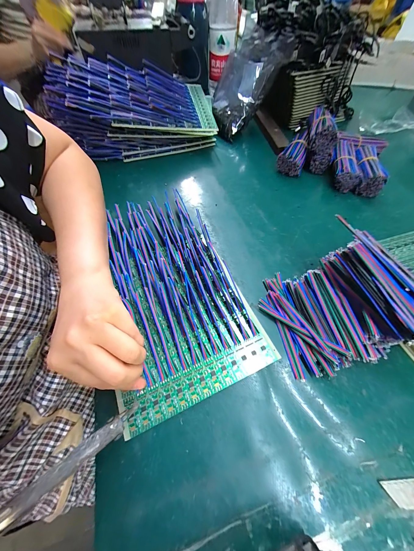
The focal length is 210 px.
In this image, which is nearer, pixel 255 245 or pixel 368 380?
pixel 368 380

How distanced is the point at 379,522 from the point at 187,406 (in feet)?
0.554

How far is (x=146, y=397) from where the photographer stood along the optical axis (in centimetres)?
19.9

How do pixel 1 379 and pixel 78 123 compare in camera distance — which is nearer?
pixel 1 379

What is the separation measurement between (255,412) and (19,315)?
0.237 metres

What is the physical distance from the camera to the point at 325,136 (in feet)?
1.154

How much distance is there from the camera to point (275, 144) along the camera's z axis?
420 mm

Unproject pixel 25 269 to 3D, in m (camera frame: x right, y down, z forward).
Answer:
(-0.178, -0.006, 0.202)

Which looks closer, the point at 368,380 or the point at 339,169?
the point at 368,380

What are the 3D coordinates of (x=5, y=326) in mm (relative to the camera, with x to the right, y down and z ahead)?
(-173, 44, 177)

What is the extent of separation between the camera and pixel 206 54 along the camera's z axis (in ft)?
1.594

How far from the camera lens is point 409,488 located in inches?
6.50

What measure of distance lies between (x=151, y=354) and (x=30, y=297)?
0.130 metres

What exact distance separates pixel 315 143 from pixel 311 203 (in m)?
0.110

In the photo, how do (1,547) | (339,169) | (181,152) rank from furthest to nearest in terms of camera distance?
(1,547) → (181,152) → (339,169)

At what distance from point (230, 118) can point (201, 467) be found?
56.9 cm

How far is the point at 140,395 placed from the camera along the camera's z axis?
200mm

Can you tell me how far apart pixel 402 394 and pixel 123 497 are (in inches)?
10.53

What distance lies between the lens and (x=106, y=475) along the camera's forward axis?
0.171 metres

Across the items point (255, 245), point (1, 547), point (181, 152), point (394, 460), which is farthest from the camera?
point (1, 547)

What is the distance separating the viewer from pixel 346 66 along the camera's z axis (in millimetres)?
427

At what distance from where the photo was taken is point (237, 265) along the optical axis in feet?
0.948

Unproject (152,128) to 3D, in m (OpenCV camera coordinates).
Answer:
(-0.099, -0.269, 0.375)
